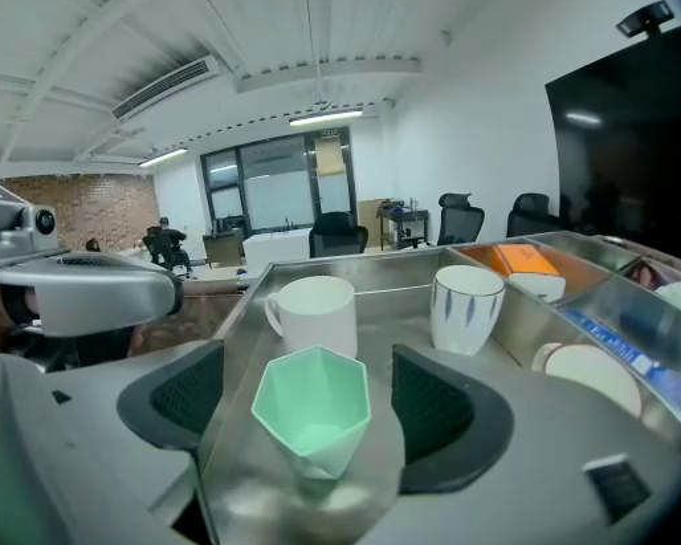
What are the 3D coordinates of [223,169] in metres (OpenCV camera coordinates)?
(-2.494, -2.225, 3.491)

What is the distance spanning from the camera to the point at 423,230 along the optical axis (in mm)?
2924

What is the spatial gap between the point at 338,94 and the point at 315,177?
1.613m

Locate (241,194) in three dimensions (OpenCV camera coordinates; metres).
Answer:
(-2.086, -1.663, 3.720)

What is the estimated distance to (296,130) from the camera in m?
3.309

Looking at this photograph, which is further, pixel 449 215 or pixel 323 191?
pixel 323 191

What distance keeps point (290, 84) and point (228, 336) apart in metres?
2.948

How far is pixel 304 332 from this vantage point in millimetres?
188

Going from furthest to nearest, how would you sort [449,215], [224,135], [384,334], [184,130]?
[224,135]
[184,130]
[449,215]
[384,334]

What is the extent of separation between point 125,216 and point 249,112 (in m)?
3.314

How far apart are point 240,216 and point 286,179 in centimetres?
132.3

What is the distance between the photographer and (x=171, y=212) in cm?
352.5

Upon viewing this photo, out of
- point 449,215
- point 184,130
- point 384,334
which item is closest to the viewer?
point 384,334

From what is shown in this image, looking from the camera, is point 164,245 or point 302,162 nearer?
point 164,245

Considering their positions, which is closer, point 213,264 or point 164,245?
point 164,245

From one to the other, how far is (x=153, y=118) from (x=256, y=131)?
2.028 metres

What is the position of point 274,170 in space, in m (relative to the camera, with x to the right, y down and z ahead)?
(-1.315, -2.107, 3.638)

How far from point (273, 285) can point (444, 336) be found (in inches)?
10.44

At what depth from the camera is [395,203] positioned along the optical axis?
10.717 ft

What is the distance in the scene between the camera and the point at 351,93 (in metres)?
2.535

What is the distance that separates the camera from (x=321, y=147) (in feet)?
11.570

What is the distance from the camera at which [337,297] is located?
20.6 cm

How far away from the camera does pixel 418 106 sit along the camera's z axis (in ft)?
7.327
